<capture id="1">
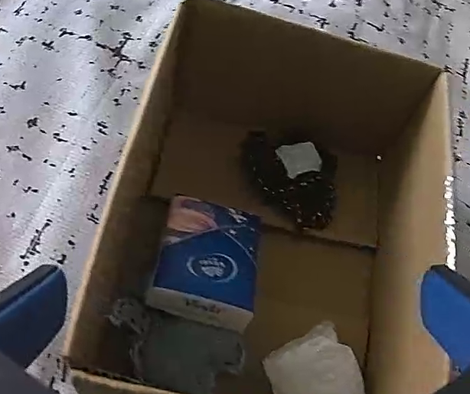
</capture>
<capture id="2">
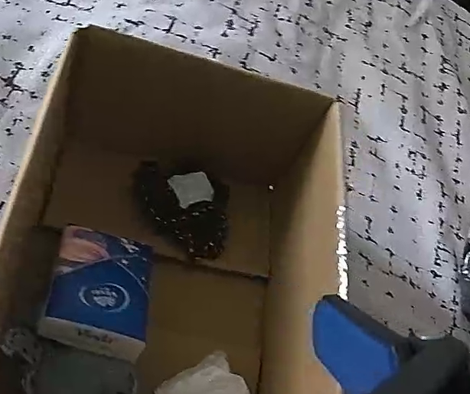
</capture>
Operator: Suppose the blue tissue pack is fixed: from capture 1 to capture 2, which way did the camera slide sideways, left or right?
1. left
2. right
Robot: 2
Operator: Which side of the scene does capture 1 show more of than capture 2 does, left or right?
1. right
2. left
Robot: 2
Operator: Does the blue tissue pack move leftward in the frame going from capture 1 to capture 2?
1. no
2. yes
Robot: 2
